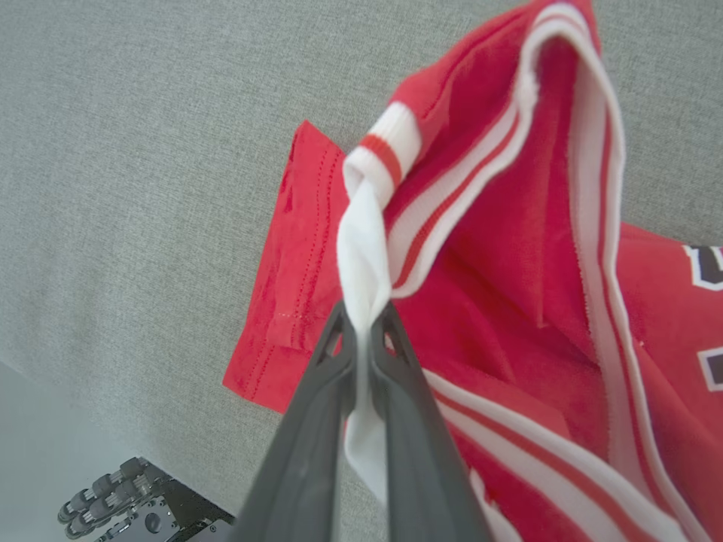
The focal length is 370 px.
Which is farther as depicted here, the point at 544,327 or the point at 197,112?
the point at 197,112

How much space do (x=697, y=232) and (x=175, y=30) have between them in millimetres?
290

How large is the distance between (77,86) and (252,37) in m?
0.13

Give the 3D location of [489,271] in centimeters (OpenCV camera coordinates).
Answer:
(5.4, 0.0, 15.3)

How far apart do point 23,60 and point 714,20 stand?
1.371 feet

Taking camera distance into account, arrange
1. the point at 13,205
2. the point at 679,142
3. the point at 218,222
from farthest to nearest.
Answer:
the point at 13,205
the point at 218,222
the point at 679,142

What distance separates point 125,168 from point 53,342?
0.12m

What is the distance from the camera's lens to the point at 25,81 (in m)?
0.26

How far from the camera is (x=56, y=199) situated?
24.0cm

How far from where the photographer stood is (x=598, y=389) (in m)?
0.15

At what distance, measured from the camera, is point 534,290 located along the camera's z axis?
0.15 m

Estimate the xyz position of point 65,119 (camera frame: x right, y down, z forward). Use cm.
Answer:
(-19.3, -9.9, 24.0)

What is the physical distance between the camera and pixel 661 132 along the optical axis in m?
0.15

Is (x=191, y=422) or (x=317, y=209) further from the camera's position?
(x=191, y=422)

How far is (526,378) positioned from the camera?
0.16 metres

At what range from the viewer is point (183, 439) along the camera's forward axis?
213 millimetres

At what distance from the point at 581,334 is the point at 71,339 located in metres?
0.29

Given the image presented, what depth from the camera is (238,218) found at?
0.20 meters

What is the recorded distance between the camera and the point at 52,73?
0.813 ft

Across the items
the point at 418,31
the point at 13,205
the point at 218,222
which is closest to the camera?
the point at 418,31

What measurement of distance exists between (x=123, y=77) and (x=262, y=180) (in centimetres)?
12.3

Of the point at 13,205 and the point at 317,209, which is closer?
the point at 317,209

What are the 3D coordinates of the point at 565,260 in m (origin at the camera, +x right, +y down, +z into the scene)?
(0.085, -0.005, 0.150)
